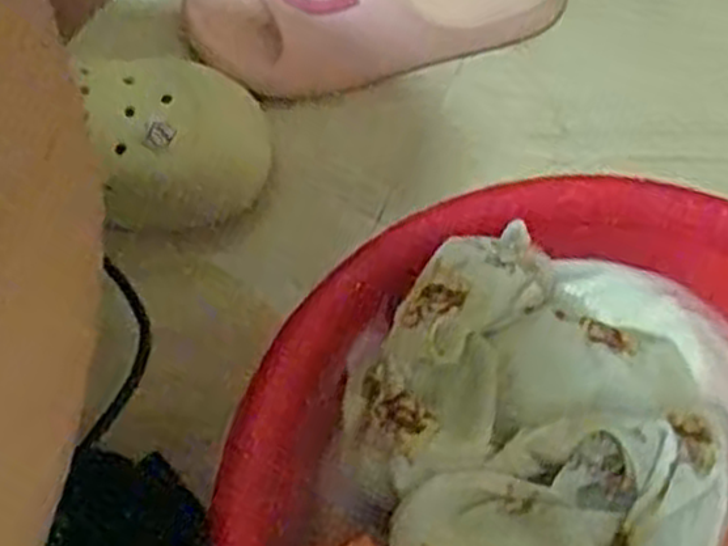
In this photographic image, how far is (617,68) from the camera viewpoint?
2.324 ft

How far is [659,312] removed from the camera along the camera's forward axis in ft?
1.672

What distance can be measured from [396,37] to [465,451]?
1.058ft

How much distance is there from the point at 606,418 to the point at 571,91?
320mm

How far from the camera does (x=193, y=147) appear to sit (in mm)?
598

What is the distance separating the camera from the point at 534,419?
1.515 feet

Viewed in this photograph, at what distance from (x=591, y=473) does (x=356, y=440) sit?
0.359 feet

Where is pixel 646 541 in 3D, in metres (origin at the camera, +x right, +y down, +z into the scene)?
(0.126, 0.120, 0.445)

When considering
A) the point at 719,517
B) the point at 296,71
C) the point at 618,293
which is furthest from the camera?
the point at 296,71

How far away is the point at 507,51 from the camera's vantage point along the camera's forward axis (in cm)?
69.4

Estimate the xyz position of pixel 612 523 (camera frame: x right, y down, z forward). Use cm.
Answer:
(11.2, 11.2, 44.9)

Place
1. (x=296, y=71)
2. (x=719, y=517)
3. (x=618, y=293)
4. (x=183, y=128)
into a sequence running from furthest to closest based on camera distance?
(x=296, y=71) > (x=183, y=128) > (x=618, y=293) > (x=719, y=517)

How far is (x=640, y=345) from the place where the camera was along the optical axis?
19.21 inches

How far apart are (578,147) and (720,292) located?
0.221 meters

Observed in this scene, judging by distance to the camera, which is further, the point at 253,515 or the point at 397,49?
the point at 397,49

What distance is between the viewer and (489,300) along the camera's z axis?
1.555 feet

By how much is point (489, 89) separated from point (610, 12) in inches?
4.71

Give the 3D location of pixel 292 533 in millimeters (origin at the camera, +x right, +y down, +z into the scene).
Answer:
(-33, 122, 466)

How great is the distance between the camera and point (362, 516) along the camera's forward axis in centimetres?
46.6

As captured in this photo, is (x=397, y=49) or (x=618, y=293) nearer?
(x=618, y=293)

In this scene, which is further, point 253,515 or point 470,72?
point 470,72

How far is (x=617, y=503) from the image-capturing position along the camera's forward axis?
1.476 ft

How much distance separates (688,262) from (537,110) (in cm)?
22.2
